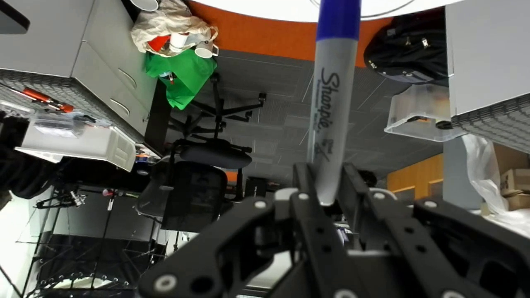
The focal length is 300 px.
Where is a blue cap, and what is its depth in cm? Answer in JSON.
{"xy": [339, 15], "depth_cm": 14.0}
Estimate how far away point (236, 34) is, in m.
1.645
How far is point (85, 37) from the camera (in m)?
1.158
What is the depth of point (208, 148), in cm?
218.9
